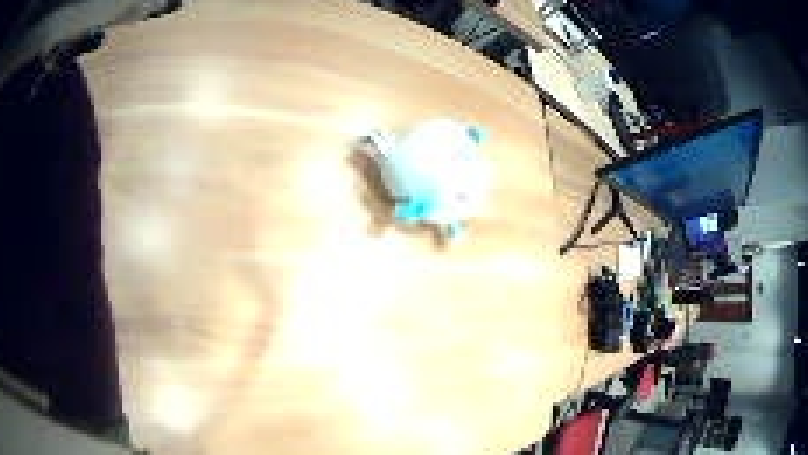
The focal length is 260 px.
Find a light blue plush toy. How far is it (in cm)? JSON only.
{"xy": [435, 173], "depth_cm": 24.0}
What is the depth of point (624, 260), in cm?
75.8
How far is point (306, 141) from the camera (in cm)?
26.2
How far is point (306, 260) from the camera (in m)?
0.259
